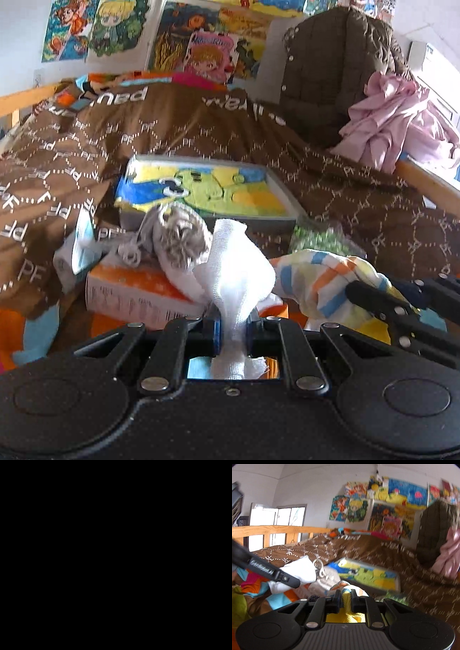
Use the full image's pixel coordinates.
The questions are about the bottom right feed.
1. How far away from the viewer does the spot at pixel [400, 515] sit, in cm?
113.8
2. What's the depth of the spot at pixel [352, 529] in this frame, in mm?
1385
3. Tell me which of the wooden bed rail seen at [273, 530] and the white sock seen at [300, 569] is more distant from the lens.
wooden bed rail
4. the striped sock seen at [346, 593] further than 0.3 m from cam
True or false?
False
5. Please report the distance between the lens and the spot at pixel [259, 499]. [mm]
1602
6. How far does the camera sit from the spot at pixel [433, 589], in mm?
386
